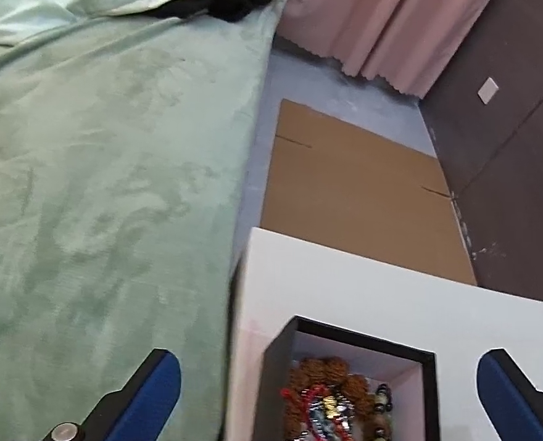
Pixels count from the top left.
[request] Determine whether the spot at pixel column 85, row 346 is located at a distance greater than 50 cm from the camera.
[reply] No.
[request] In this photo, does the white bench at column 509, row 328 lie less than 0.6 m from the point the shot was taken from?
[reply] Yes.
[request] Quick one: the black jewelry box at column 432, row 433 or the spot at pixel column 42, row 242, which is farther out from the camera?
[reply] I'd go with the spot at pixel column 42, row 242.
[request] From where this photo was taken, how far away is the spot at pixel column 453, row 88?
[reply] Roughly 143.2 cm.
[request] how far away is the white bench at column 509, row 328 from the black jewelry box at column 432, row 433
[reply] Roughly 22.3 cm in a straight line.
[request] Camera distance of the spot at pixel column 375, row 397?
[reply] Approximately 22.0 cm.
